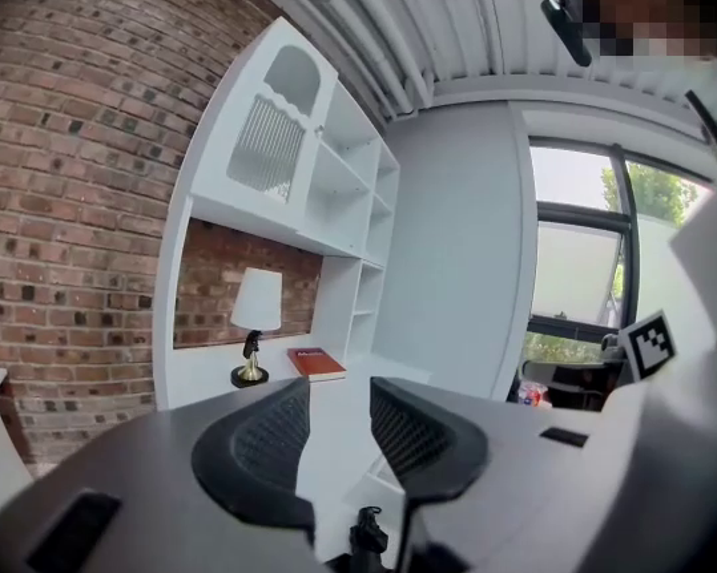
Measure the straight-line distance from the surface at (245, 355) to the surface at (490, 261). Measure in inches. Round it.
54 in
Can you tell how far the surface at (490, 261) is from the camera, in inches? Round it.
46 in
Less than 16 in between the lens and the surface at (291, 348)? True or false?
false
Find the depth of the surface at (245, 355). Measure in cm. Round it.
53 cm
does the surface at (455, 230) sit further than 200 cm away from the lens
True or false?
false
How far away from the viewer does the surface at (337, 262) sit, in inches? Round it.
39 in
